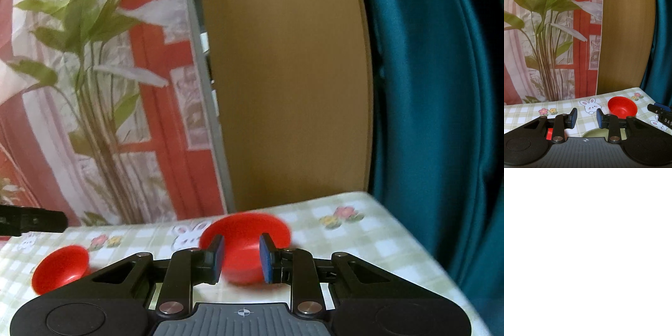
1. How far is the surface at <606, 74> from me, looking through this camera?
a: 11.8 in
b: 19.0 in
b
2. How far is the table at <523, 116> from me, looking through this camera?
a: 12.6 in
b: 8.8 in
a
3. How far is the surface at <626, 112> from me, looking through this camera?
a: 14.5 in
b: 5.9 in
c: 3.7 in
d: 9.2 in
a
4. How far is the surface at <567, 108> from me, looking through this camera?
a: 10.7 in
b: 15.2 in
c: 5.2 in
d: 7.5 in
b
5. How far is the surface at <518, 111> from me, looking through this camera?
a: 13.2 in
b: 20.3 in
c: 8.6 in
a
6. How far is the surface at <597, 25> from me, looking through this camera?
a: 12.4 in
b: 7.4 in
a
7. What is the depth value of the surface at <521, 28>?
a: 8.9 in
b: 5.8 in
a
